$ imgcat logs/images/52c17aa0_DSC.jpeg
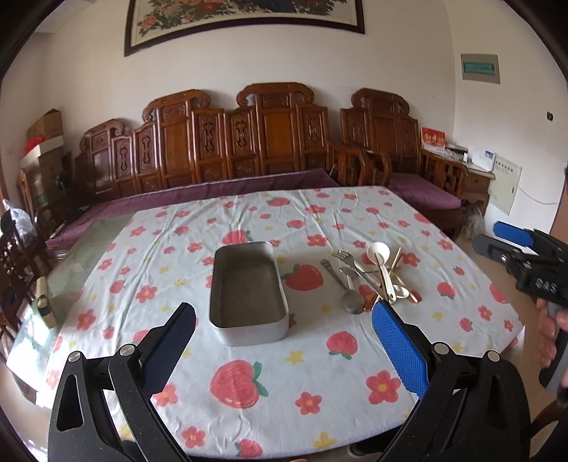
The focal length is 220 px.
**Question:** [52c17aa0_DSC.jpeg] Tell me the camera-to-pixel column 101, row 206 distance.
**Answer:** about 1201 mm

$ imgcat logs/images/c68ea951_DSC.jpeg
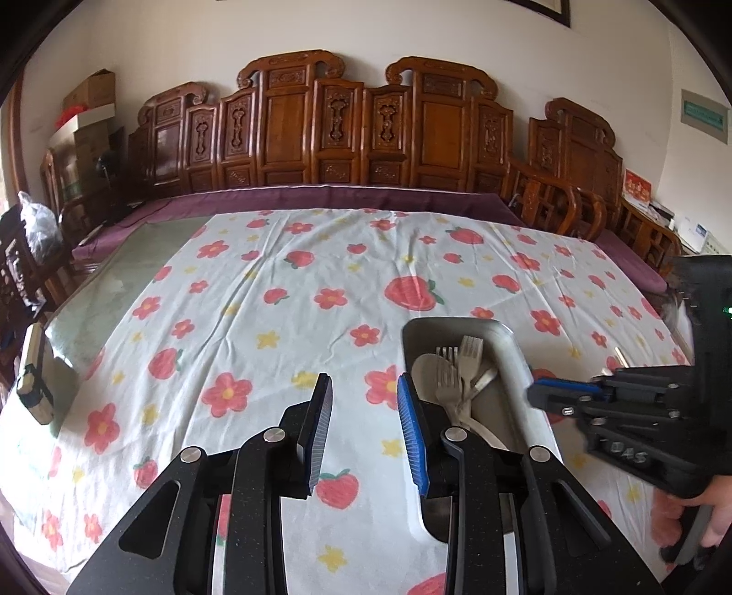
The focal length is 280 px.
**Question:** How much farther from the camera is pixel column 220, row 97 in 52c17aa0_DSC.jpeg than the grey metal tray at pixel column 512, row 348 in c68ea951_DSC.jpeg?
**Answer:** 949 mm

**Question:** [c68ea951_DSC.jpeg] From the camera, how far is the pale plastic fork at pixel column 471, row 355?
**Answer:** about 290 mm

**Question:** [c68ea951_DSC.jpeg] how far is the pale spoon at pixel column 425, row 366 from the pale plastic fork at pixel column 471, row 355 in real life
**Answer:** about 67 mm

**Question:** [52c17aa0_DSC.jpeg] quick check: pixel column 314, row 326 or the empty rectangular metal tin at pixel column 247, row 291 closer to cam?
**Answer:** pixel column 314, row 326

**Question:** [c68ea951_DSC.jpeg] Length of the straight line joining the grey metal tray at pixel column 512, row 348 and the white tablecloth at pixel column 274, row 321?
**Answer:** about 279 mm

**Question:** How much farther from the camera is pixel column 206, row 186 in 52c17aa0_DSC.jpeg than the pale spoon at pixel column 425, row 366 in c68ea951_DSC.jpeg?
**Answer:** 1012 mm

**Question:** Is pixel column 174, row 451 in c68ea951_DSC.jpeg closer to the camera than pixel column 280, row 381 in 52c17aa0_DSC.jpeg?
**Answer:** yes

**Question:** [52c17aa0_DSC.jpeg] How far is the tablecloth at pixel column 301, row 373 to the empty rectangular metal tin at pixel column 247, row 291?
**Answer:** about 194 mm

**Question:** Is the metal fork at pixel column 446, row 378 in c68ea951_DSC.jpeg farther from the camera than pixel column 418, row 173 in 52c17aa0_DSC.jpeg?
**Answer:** no

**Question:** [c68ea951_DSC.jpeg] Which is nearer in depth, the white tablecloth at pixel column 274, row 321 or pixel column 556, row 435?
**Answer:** pixel column 556, row 435

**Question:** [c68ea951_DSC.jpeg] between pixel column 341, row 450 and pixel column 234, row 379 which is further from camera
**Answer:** pixel column 234, row 379

